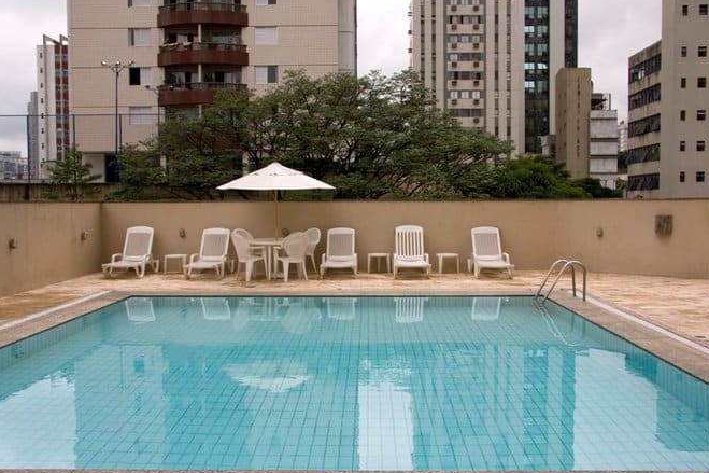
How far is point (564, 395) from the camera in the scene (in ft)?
19.5

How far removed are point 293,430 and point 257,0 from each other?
4283cm

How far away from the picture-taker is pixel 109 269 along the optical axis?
13.8 m

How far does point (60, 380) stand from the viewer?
21.2 ft

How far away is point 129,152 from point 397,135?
30.1 ft

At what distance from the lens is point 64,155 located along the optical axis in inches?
909

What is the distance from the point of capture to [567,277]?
1298 cm

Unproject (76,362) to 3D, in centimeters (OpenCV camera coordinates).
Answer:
(-282, 128, 716)

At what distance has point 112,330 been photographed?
28.8ft

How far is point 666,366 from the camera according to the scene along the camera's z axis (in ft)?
20.8

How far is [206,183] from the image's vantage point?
81.0ft

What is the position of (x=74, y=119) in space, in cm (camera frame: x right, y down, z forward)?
(-863, -362, 2174)

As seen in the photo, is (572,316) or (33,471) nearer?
(33,471)

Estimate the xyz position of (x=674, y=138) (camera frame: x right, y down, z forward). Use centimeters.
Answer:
(3166, -970, 7011)

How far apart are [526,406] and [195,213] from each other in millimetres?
9916

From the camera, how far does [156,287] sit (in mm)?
11802

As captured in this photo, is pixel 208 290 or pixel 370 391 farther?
pixel 208 290

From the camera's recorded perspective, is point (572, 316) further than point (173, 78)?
No

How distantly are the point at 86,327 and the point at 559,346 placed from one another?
571cm

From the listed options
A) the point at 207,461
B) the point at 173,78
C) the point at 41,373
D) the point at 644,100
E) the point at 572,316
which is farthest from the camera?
the point at 644,100

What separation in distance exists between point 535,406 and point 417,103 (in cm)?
2087

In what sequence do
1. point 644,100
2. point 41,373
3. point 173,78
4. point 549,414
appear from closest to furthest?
point 549,414 → point 41,373 → point 173,78 → point 644,100

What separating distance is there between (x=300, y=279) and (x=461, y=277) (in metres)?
2.99
